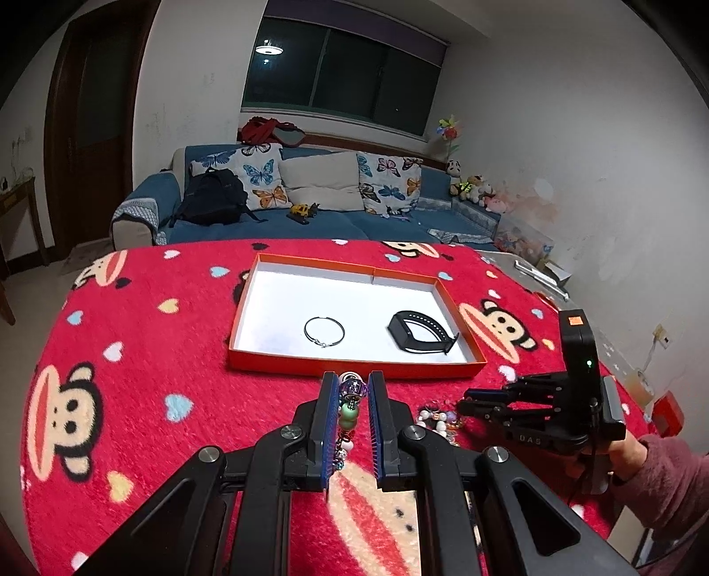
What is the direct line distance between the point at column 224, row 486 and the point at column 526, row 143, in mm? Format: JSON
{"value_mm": 2631}
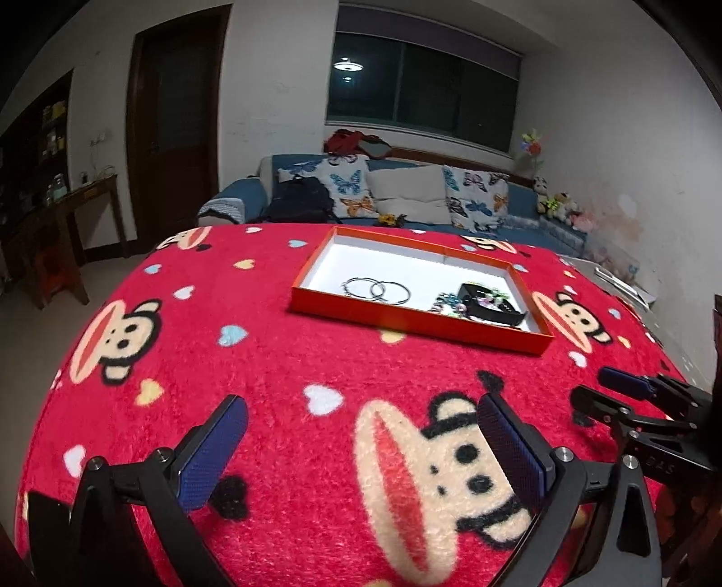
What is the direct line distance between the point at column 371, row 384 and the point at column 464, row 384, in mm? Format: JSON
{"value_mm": 87}
